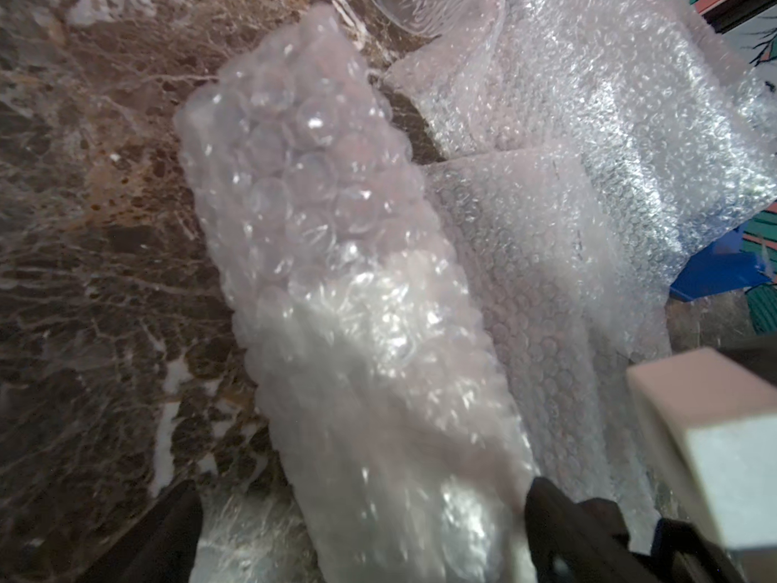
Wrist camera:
1. the move, not forward, that aims the claw at the bubble-wrap roll near (x=386, y=403) (mm)? No need to be exact. Tell me briefly.
Move the gripper 7 millimeters right and 18 millimeters up.
2. How far must I push the gripper forward so the fingertips line up with the bubble-wrap roll near (x=386, y=403) (mm)? No need to be exact. Tell me briefly.
Roughly 12 millimeters.
